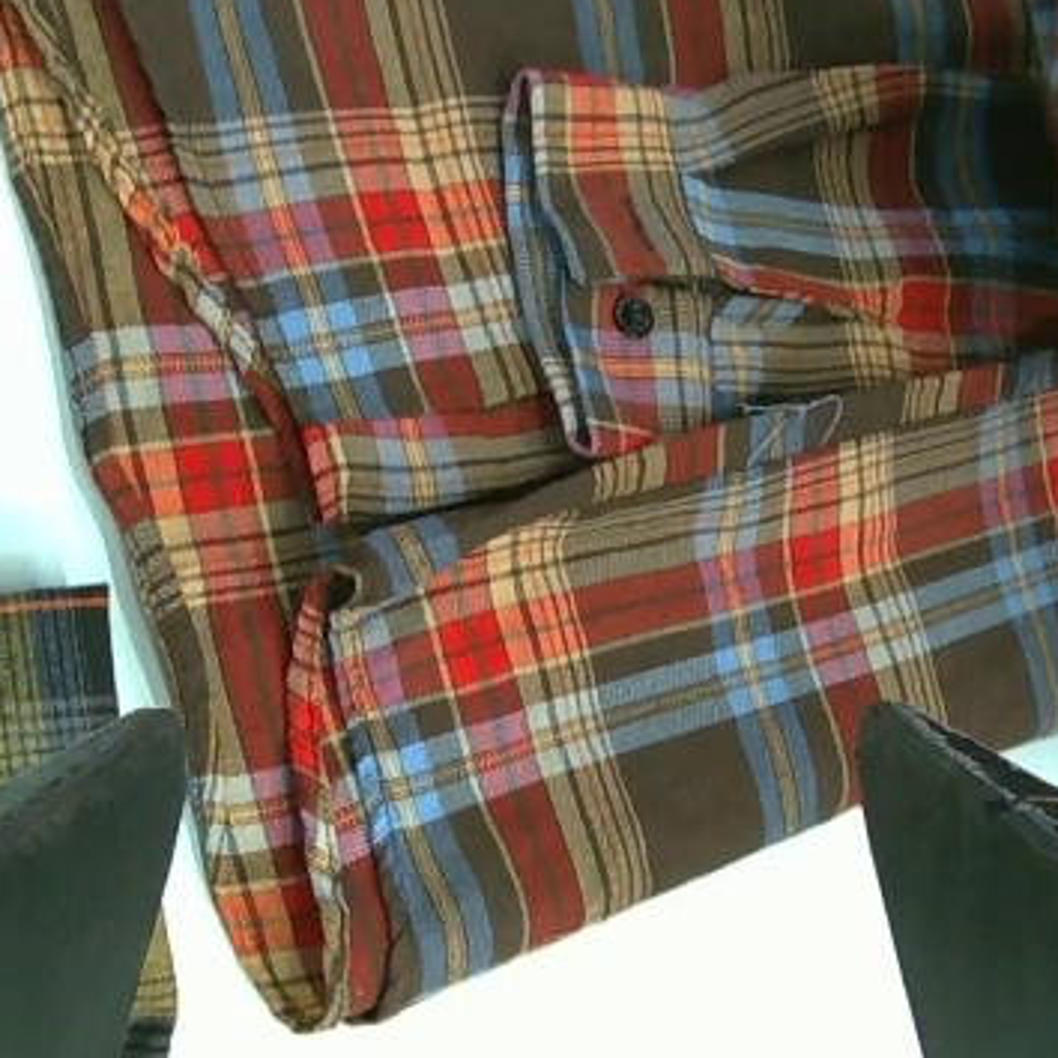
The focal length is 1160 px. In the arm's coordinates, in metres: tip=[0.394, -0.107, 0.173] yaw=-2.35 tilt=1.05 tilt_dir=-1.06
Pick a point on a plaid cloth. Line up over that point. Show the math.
Plaid cloth: pixel (635, 348)
Spot straight below the gripper: (253, 719)
Gap right in the image ≈ 0.102 m
Gap up in the image ≈ 0.103 m
Image right, in the arm's axes = (cos(yaw), sin(yaw)) = (cos(-2.35), sin(-2.35)) = (-0.703, -0.711)
Image up, in the arm's axes = (-sin(yaw), cos(yaw)) = (0.711, -0.703)
Move = gap right × image right + gap up × image up = 0.102 × (-0.703, -0.711) + 0.103 × (0.711, -0.703) = (0.002, -0.145) m
Goal = tip + move = (0.394, -0.107) + (0.002, -0.145) = (0.396, -0.252) m
Distance to move = √(0.002² + (-0.145)²) = 0.145 m
Lined up before moving (within 0.02 m)? 0.145 ≥ 0.02, so no
